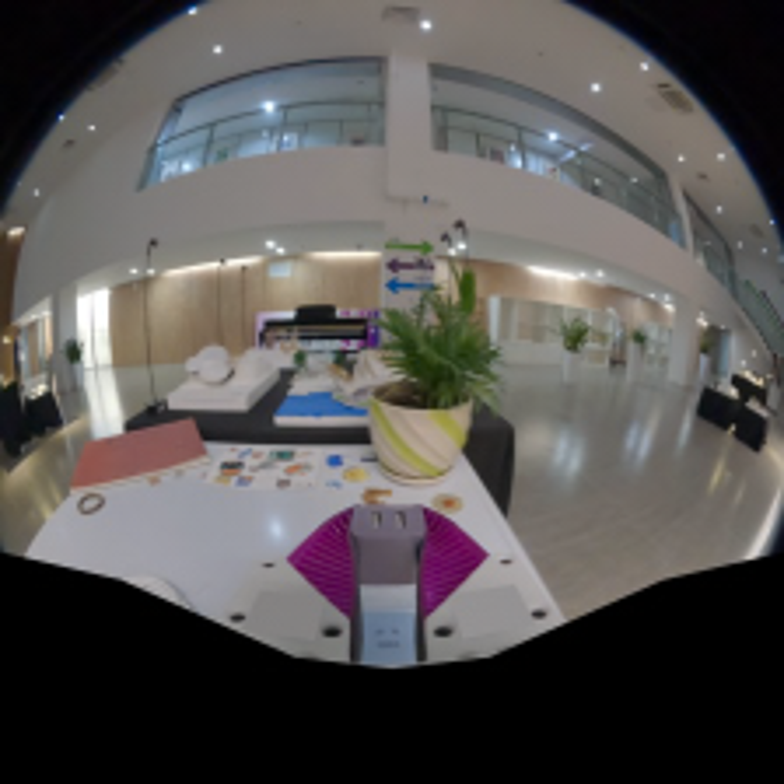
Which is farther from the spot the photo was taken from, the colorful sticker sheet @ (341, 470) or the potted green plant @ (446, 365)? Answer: colorful sticker sheet
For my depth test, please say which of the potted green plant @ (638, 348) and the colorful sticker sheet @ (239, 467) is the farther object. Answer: potted green plant
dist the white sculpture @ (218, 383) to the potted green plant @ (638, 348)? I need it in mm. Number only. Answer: 6650
